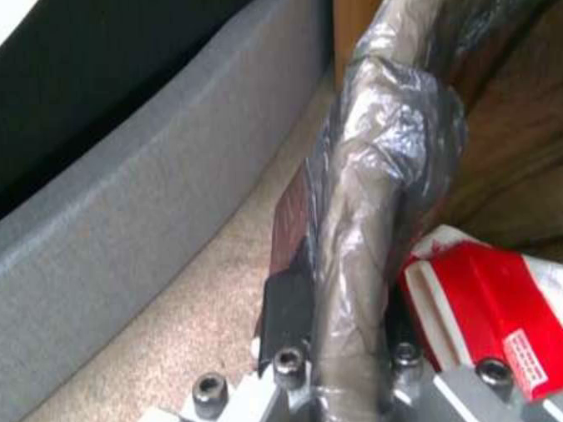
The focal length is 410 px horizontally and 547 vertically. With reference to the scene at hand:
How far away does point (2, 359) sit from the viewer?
403mm

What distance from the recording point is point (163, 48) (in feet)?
1.349

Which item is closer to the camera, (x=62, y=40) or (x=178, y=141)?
(x=62, y=40)

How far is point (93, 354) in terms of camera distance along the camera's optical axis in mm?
480

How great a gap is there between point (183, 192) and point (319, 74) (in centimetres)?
27.0

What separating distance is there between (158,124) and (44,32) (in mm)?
132

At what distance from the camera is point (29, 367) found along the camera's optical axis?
1.401 feet

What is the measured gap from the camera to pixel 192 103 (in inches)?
17.70

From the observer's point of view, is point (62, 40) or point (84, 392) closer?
point (62, 40)

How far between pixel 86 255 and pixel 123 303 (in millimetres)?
78

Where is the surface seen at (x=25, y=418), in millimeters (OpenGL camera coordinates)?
(-290, -176, -454)

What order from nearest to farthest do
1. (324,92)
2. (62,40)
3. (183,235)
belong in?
1. (62,40)
2. (183,235)
3. (324,92)

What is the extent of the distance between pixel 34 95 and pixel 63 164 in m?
0.066

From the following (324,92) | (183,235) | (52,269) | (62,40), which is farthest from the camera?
(324,92)

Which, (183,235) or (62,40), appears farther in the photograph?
(183,235)

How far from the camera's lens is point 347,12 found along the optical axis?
571mm

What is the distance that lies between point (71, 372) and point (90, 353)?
0.085 ft

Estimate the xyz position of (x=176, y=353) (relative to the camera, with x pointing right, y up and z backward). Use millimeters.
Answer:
(-123, -125, -475)

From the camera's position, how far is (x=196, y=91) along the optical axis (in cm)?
45.1

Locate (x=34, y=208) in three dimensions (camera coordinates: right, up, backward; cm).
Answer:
(-22.7, 0.2, -38.0)

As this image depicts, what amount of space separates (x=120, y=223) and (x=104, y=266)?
0.136 feet

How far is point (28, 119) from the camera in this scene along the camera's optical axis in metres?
0.340

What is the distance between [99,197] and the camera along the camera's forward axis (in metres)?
0.406
